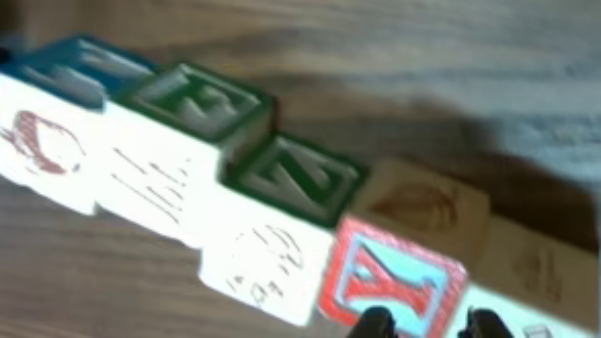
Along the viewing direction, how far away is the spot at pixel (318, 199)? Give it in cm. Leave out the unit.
15.9
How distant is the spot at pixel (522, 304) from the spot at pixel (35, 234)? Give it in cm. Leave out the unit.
16.7
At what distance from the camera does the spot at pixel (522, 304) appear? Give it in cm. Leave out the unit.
13.8
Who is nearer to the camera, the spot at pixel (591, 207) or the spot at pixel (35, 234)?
spot at pixel (591, 207)
